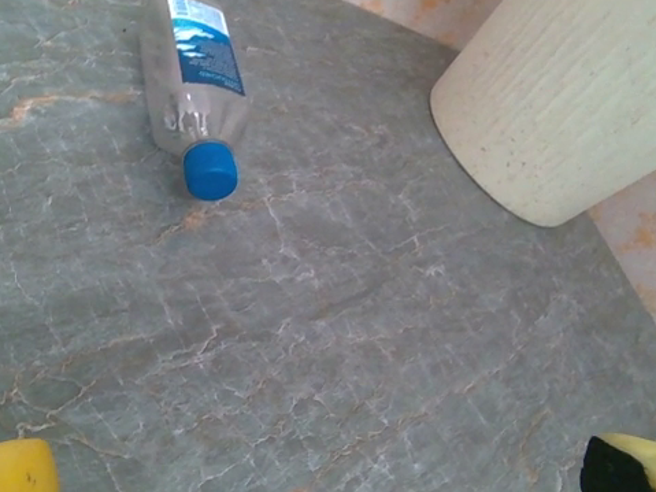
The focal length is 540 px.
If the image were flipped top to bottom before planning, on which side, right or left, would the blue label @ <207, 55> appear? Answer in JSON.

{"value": "left"}

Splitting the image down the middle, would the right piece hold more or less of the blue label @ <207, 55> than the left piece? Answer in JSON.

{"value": "less"}

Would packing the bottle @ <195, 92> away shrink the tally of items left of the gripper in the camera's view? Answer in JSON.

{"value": "yes"}

